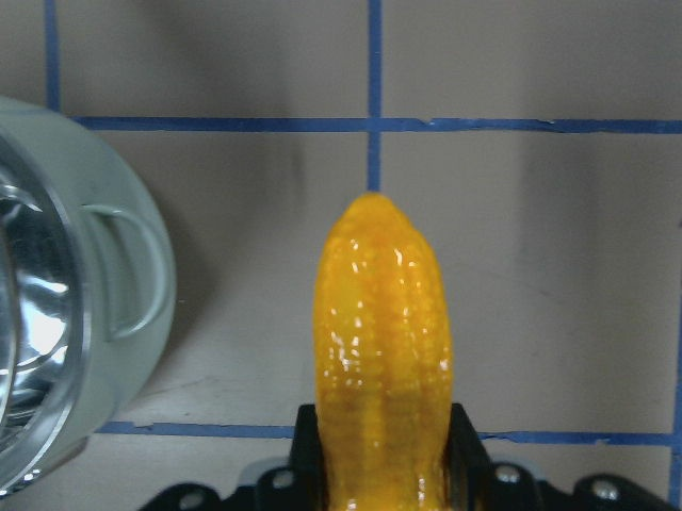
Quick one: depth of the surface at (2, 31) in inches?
14 inches
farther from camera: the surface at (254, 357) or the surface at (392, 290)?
the surface at (254, 357)
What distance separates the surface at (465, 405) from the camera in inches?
15 inches
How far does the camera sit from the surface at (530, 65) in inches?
14 inches
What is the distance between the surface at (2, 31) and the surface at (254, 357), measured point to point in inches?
12 inches
